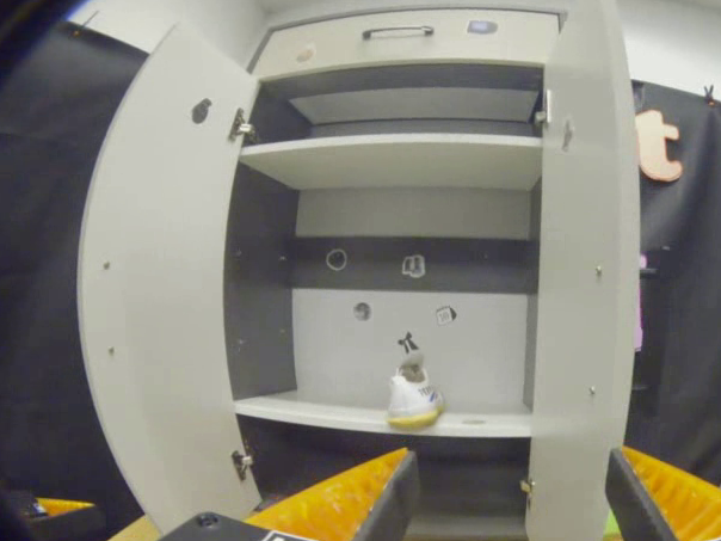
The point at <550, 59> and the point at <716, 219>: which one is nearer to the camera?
point at <550, 59>
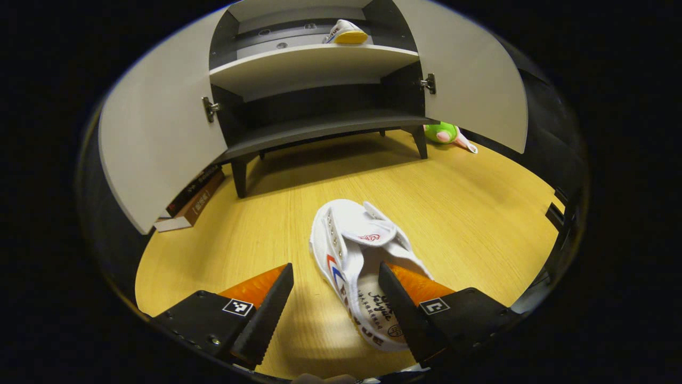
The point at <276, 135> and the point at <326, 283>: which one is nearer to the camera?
point at <326, 283>
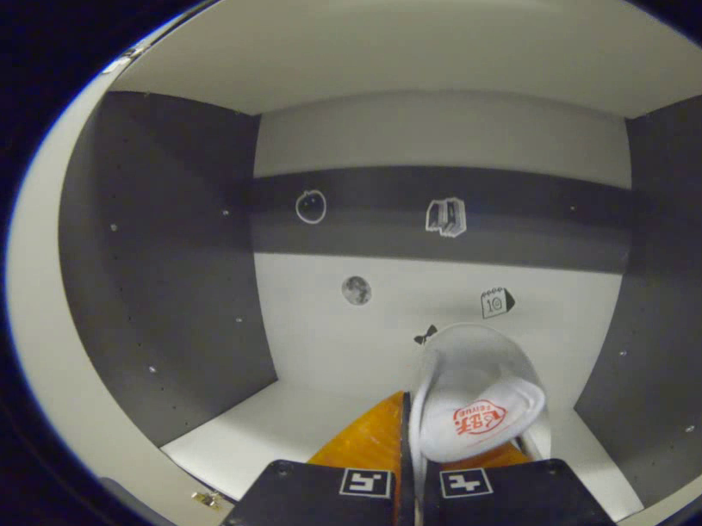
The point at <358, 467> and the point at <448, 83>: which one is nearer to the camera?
point at <358, 467>
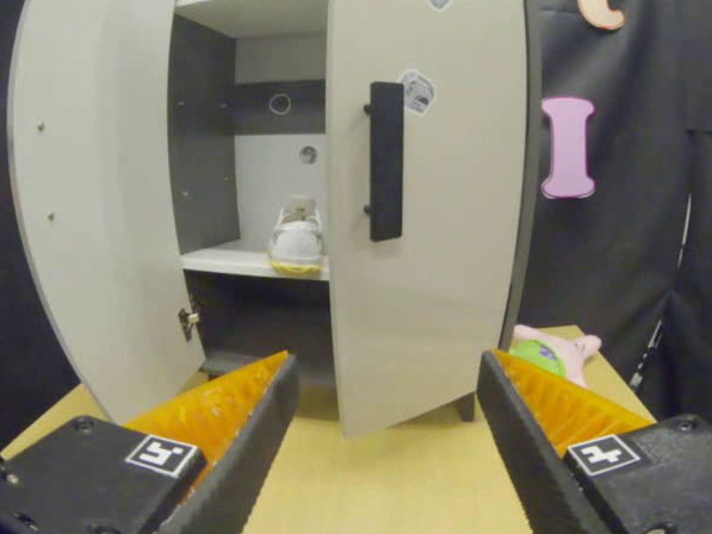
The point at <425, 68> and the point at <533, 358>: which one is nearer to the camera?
point at <425, 68>
